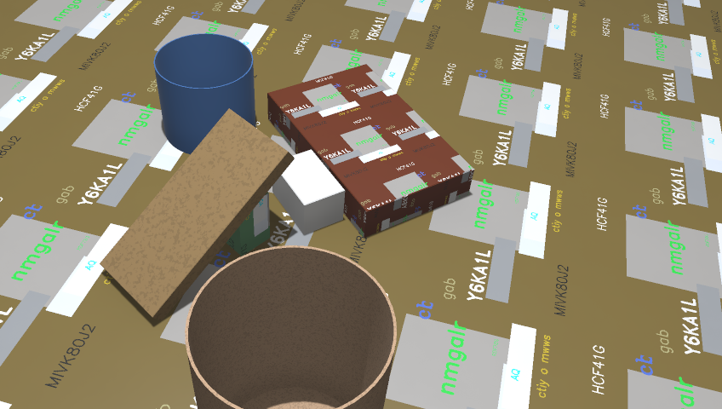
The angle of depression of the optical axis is 45°.
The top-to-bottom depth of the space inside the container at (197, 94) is 3.3 inches.
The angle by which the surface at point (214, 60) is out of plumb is 0°.
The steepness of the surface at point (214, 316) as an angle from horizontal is 90°.
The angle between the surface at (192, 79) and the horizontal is 90°.
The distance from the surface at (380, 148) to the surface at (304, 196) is 4.3 inches.
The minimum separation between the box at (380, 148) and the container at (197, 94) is 0.6 inches.
